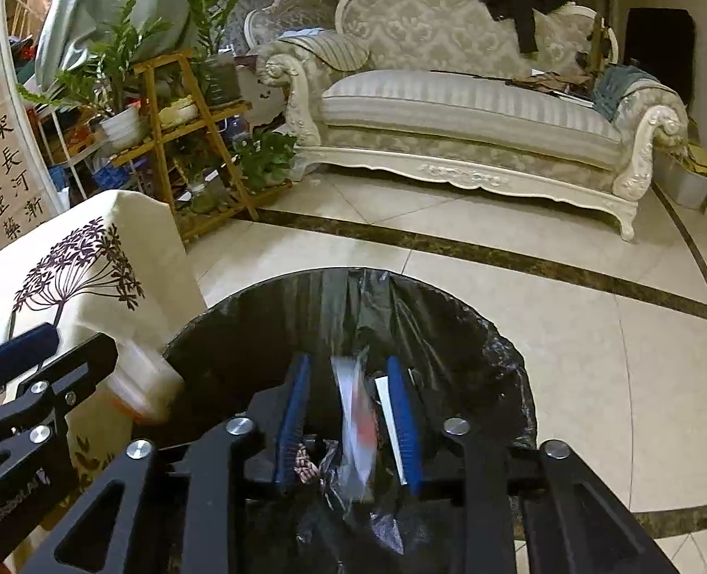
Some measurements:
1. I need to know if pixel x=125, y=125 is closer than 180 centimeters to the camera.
Yes
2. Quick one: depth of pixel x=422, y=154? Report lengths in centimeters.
Approximately 129.2 centimeters
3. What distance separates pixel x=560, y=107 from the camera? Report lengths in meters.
Approximately 0.952 meters
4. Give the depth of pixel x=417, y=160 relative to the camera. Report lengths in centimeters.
Approximately 130.8 centimeters
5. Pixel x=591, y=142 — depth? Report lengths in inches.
Approximately 36.5 inches
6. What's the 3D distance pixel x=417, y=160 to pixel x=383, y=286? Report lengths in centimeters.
Approximately 117.4 centimeters
